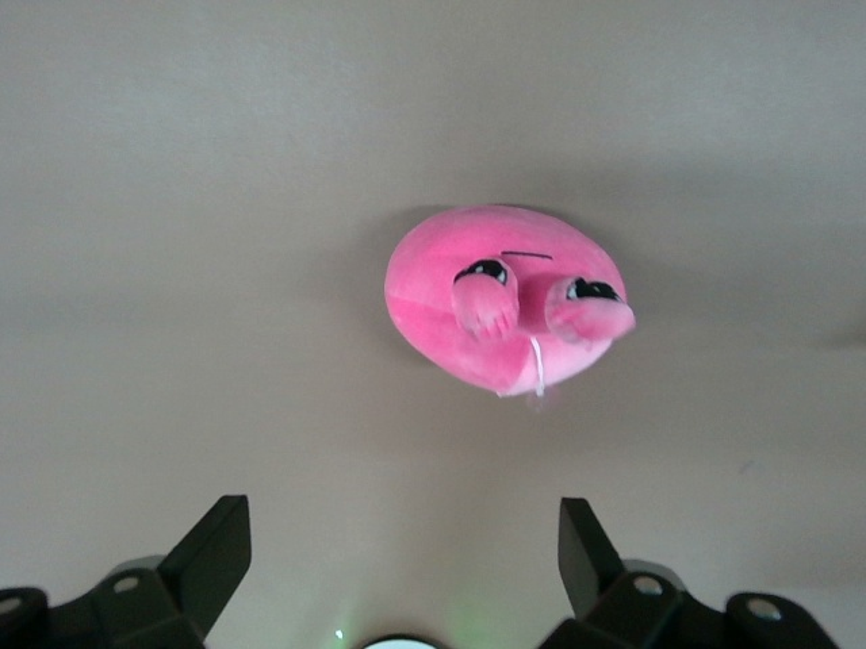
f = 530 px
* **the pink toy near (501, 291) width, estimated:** 16.2 cm.
